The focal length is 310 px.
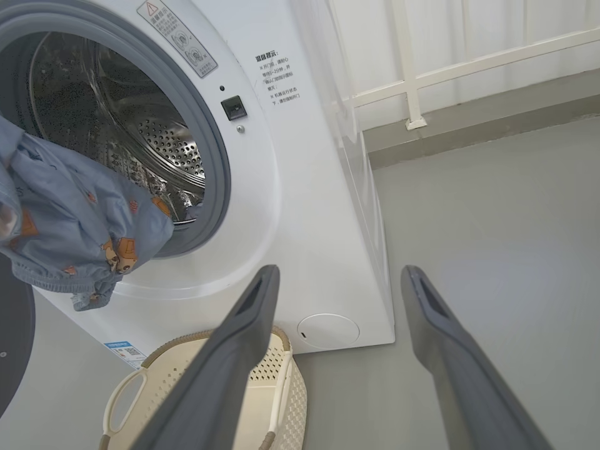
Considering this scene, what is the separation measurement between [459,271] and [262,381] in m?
0.44

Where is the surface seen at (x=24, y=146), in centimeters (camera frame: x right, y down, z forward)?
(-25.5, -7.3, 29.9)

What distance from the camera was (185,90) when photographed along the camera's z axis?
0.33 m

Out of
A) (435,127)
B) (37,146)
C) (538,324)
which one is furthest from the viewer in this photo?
(435,127)

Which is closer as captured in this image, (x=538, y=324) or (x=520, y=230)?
(x=538, y=324)

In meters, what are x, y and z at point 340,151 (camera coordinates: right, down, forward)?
(0.048, -0.083, 0.346)

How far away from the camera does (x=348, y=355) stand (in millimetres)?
551

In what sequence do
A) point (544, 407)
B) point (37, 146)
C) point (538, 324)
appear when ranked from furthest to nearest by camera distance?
point (538, 324) → point (544, 407) → point (37, 146)

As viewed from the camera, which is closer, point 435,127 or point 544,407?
point 544,407

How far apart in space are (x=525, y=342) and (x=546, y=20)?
1.07 metres

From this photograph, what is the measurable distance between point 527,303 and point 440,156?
633 mm

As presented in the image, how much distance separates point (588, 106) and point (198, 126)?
122.7cm

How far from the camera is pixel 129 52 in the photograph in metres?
0.32

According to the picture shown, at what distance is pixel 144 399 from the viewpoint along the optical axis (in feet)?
1.72

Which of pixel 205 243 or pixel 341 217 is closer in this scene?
pixel 341 217

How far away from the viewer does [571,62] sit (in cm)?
98.9

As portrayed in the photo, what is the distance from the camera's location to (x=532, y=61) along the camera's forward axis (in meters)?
1.01

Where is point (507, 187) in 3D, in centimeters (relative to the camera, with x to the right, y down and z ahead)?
(54.2, -9.6, 73.9)

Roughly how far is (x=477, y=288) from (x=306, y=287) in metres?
0.34

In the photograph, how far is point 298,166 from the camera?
0.35 metres

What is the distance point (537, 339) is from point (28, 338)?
77.3cm

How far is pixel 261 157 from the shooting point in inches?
14.49

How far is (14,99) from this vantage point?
16.46 inches
